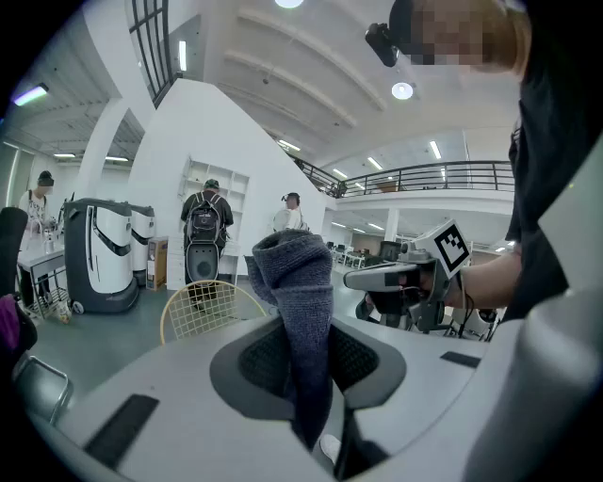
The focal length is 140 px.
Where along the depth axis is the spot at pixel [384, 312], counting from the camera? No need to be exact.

Roughly 8 inches.

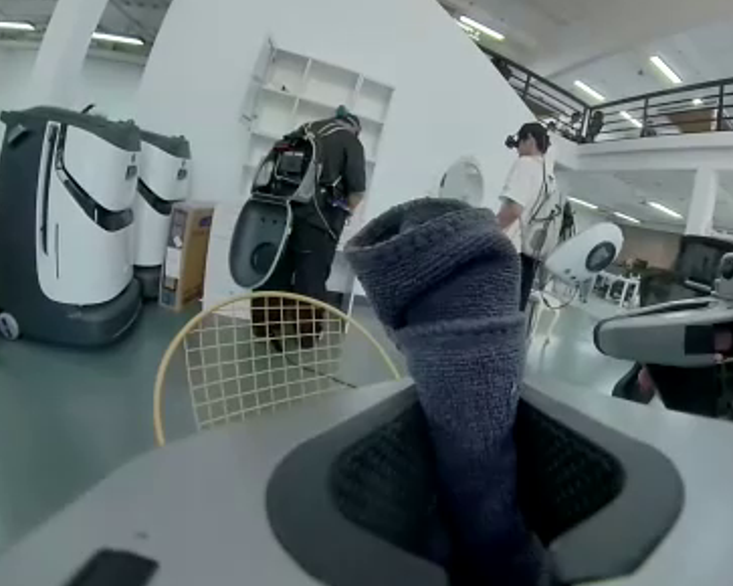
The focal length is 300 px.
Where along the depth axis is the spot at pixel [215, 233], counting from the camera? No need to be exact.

Roughly 80 inches.

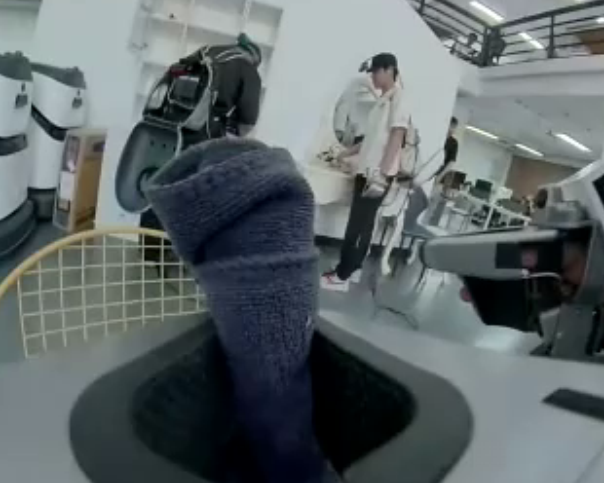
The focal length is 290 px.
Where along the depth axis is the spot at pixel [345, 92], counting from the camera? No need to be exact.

Roughly 90 inches.

